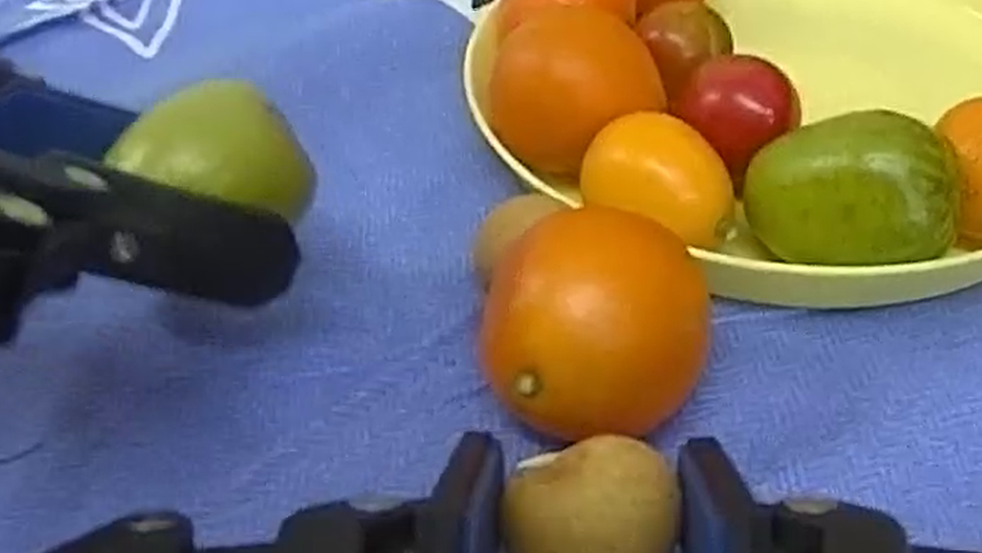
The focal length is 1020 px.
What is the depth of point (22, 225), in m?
0.116
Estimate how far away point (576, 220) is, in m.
0.182
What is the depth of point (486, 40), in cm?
28.0
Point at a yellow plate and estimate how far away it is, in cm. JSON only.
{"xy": [866, 10], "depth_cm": 31.7}
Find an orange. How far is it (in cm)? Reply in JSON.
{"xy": [600, 306], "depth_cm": 17.0}
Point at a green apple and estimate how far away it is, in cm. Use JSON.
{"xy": [218, 140], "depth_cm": 18.0}
